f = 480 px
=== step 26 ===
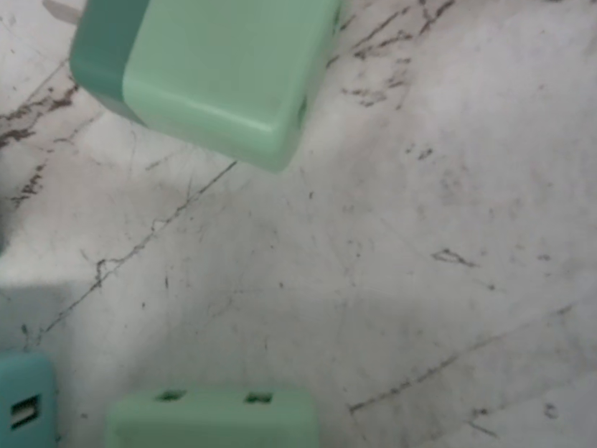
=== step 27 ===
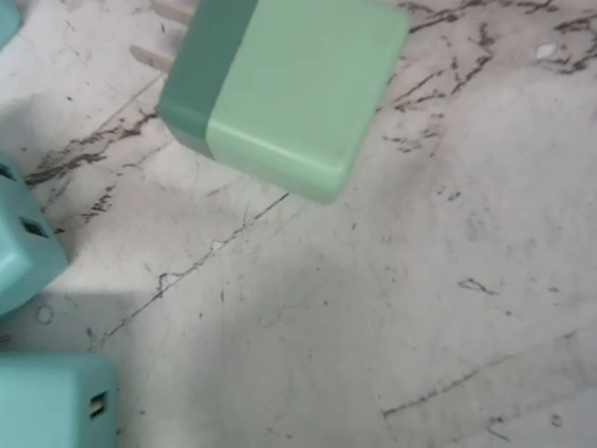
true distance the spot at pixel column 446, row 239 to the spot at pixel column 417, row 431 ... 1.8 in
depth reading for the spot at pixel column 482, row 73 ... 5.3 in
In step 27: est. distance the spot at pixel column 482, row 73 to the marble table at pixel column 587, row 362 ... 2.7 in
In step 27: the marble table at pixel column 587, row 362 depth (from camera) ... 4.9 in
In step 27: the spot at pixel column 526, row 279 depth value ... 5.0 in
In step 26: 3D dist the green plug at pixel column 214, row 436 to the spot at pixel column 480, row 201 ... 2.8 in
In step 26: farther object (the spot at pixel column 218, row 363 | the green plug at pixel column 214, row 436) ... The spot at pixel column 218, row 363
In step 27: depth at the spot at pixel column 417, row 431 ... 4.8 in
